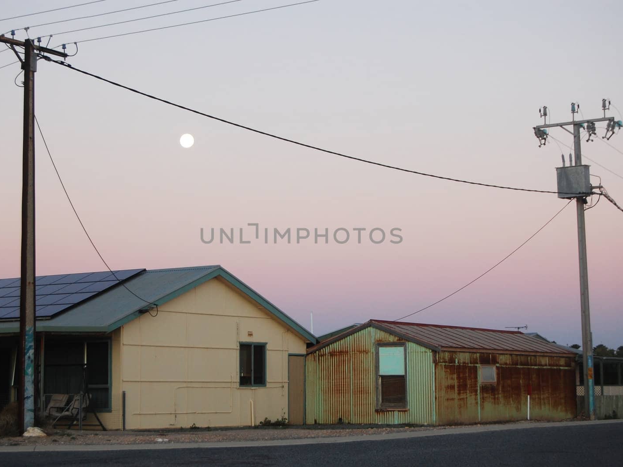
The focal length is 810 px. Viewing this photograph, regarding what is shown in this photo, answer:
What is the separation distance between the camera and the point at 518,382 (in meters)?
28.4

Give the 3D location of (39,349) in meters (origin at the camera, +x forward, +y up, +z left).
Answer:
(21.94, -3.15, 7.42)

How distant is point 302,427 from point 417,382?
12.4ft

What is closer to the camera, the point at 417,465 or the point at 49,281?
the point at 417,465

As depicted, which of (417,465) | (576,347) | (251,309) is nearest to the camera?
(417,465)

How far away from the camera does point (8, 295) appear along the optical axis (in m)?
25.9

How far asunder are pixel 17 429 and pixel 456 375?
1371 cm

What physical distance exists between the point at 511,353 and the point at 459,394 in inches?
140

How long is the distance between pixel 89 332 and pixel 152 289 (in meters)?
3.58

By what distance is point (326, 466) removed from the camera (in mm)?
12168

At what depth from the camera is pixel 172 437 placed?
17.8 metres

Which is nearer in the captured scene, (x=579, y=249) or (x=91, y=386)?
(x=91, y=386)

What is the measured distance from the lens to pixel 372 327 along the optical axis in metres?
26.2

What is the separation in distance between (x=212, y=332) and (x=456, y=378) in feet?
25.5

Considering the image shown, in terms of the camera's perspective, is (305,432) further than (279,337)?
No

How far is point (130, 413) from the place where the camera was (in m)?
21.5

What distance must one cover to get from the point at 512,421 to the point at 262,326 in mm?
9120

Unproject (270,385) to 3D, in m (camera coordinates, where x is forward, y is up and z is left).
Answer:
(26.08, -4.91, 1.32)

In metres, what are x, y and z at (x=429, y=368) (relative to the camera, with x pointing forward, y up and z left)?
(24.71, -4.11, -3.58)

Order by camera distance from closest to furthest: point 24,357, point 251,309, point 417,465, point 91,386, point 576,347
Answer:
point 417,465 < point 24,357 < point 91,386 < point 251,309 < point 576,347

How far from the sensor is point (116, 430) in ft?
68.8

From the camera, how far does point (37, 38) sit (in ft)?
60.7

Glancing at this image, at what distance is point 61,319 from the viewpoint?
71.4 feet
